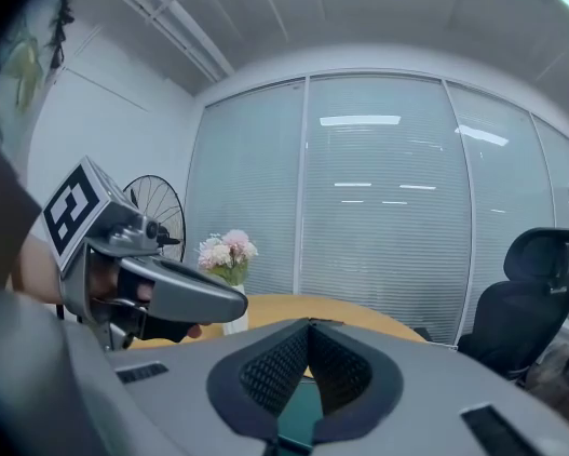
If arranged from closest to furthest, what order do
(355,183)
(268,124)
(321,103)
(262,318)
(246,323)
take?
1. (246,323)
2. (262,318)
3. (355,183)
4. (321,103)
5. (268,124)

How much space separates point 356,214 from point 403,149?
54.0 cm

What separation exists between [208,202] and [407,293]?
5.295 feet

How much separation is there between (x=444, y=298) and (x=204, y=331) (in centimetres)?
128.1

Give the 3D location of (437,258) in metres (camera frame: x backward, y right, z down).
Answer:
(-0.706, 0.902, 0.177)

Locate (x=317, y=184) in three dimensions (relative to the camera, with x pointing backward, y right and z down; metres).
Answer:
(-1.016, 0.211, -0.284)

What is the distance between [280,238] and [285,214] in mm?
161

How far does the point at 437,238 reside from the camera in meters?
0.72

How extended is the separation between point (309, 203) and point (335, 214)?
0.18 metres

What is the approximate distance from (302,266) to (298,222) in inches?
11.24

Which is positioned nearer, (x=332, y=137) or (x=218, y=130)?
(x=332, y=137)

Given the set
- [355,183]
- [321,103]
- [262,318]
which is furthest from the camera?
[321,103]

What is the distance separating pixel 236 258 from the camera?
0.41 m

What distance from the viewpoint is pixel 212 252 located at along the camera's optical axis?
0.36 m

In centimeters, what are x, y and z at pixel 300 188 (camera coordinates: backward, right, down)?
(-105.2, 10.3, -25.9)

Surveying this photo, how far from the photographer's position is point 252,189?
1194 mm

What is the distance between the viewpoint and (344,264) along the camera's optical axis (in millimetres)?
918

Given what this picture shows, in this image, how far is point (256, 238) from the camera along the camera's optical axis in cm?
115.1

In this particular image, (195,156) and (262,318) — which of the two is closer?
(262,318)

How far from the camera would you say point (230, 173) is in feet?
4.23

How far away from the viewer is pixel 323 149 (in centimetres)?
102.1

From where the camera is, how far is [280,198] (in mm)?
1104

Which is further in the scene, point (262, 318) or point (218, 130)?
point (218, 130)
